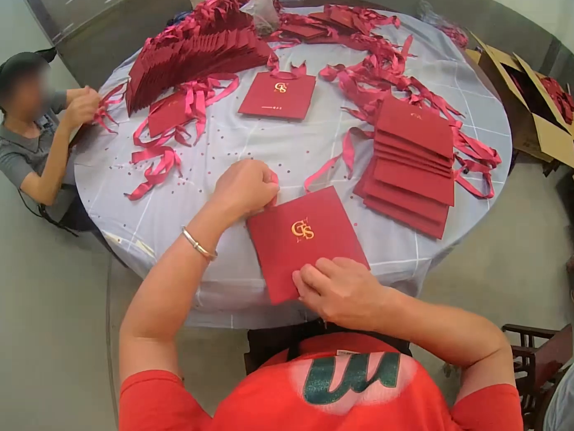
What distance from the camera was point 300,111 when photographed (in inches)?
19.13

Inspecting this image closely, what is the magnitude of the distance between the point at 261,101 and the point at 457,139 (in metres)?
0.42

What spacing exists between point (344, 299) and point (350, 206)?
0.17 metres

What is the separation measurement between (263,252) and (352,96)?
1.250 ft

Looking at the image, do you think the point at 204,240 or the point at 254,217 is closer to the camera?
the point at 204,240

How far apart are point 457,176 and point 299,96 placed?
354 millimetres

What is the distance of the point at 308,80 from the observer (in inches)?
20.29

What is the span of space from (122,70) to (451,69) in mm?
1138

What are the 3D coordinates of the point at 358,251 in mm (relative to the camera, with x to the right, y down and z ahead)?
(97, 48, 336)

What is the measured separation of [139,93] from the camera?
53.7 centimetres

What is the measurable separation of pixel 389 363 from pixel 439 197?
24.5 cm

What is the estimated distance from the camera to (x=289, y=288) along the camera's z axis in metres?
0.32

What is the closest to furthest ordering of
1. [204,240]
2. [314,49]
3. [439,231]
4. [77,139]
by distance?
[204,240]
[439,231]
[77,139]
[314,49]

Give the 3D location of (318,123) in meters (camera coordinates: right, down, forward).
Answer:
(0.063, -0.178, 0.473)

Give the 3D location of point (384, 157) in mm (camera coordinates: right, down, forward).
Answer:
(150, -89, 366)

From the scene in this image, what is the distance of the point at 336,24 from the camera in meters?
0.62

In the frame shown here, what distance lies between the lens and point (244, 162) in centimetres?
33.7

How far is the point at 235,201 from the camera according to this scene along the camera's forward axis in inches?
12.03

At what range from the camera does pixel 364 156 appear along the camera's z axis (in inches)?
16.72

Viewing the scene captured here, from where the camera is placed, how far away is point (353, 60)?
563mm

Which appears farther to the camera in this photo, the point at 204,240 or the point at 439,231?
the point at 439,231

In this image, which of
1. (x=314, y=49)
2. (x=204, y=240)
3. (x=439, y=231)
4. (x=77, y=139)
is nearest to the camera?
(x=204, y=240)
